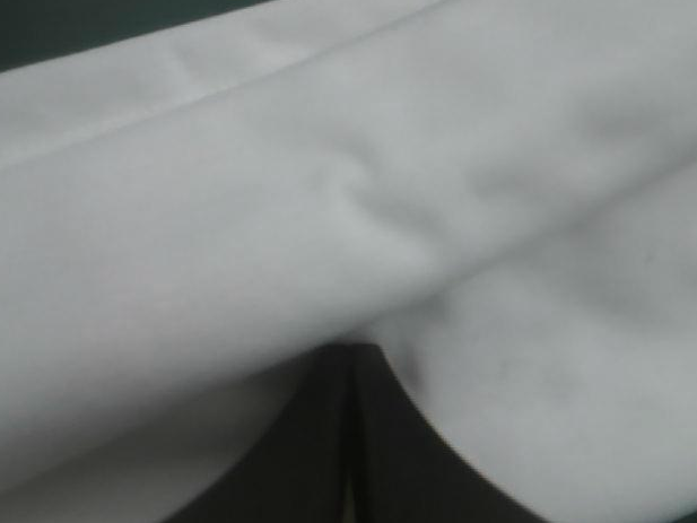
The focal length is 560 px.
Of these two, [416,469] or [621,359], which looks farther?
[621,359]

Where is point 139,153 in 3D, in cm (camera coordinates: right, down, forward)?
(-4.6, -2.4, 12.4)

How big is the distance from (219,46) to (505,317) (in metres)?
0.09

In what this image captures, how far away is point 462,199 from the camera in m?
0.13

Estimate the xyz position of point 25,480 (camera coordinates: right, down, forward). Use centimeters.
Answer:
(-6.6, 4.5, 11.7)

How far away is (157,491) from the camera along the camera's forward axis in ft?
0.40

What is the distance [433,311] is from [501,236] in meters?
0.02

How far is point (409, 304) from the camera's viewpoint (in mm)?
131

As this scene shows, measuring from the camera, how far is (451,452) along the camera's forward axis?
79 mm

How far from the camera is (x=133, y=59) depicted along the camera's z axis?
0.12 meters

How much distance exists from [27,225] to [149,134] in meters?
0.03

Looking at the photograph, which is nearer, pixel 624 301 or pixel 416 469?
pixel 416 469

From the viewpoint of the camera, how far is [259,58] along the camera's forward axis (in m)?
0.13

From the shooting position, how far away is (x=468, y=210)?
0.13 meters

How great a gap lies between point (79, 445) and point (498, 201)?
0.349 ft

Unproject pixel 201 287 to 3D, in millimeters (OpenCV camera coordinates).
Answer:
(-31, 6, 120)

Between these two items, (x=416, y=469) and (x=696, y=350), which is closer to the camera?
(x=416, y=469)

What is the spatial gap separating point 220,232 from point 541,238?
7.7cm

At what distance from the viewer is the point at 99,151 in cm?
12.3

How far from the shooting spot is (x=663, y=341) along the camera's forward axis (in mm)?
138

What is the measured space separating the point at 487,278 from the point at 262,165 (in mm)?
60
